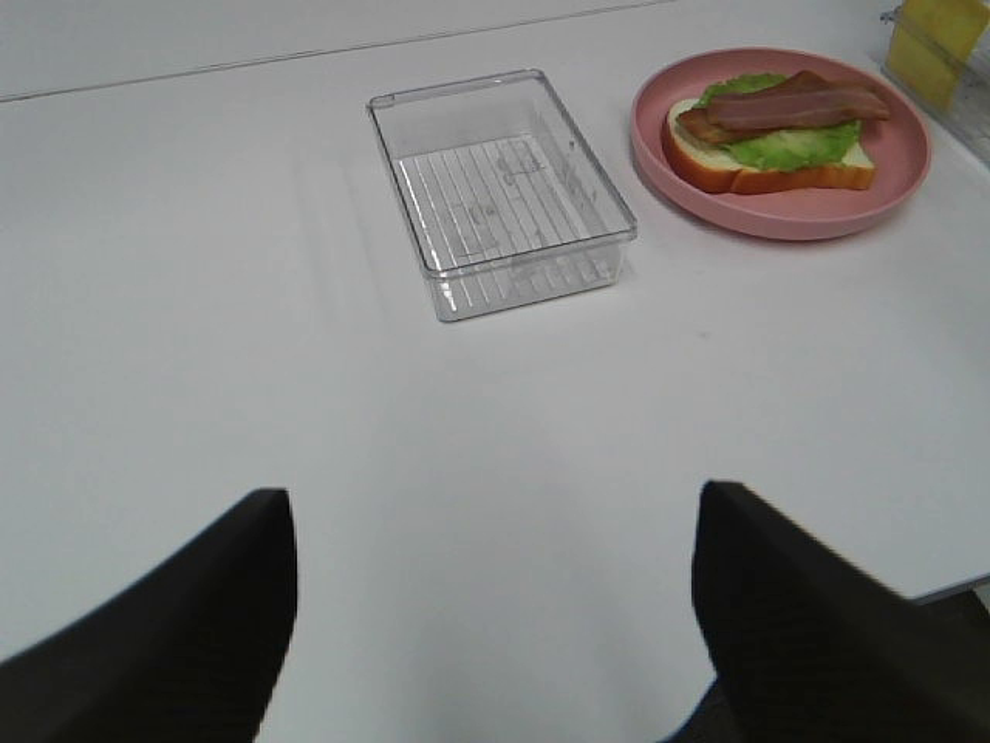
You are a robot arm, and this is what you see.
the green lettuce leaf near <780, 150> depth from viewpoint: 536 millimeters
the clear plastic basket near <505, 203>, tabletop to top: 48 millimeters
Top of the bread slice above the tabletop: 25 millimeters
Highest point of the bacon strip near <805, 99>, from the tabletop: 43 millimeters
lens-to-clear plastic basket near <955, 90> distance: 583 millimeters
